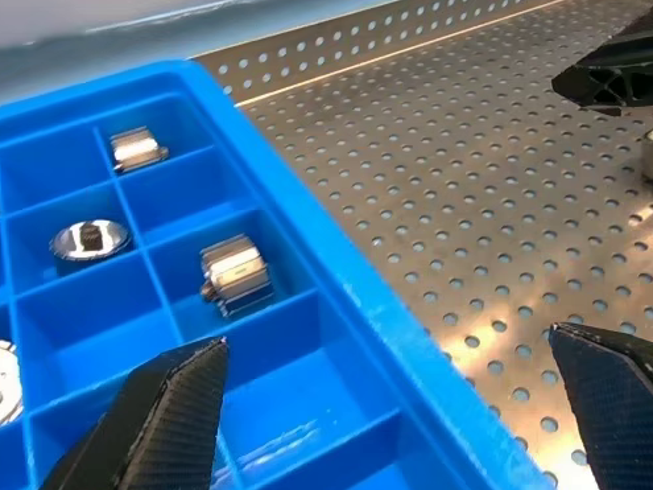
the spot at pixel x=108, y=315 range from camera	22.8 cm
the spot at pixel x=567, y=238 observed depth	28.7 cm
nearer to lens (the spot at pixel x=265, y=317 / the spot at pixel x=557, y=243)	The spot at pixel x=265, y=317
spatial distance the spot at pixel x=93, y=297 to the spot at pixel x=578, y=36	44.5 cm
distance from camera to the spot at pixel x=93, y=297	21.8 cm
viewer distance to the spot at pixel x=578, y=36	45.5 cm
